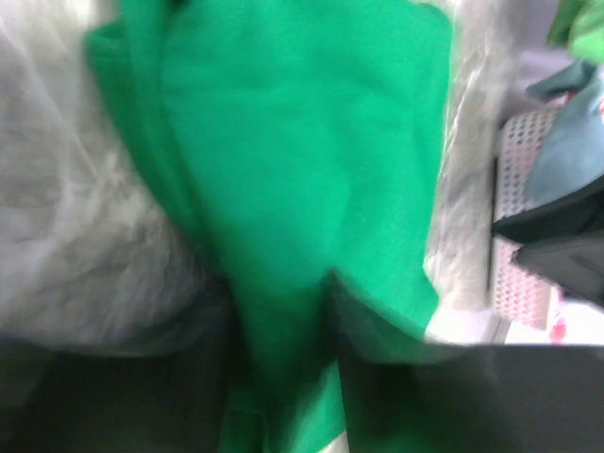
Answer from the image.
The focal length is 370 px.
Input: Where along the depth axis is the surface at (276, 159), counting from the camera? Answer in inches.
Output: Approximately 5.0 inches.
Input: Where along the depth axis is the surface at (387, 82), counting from the camera? Answer in inches.
Output: Approximately 6.8 inches.
Input: Where along the depth axis is the surface at (296, 283), counting from the camera? Answer in inches.
Output: Approximately 5.1 inches.
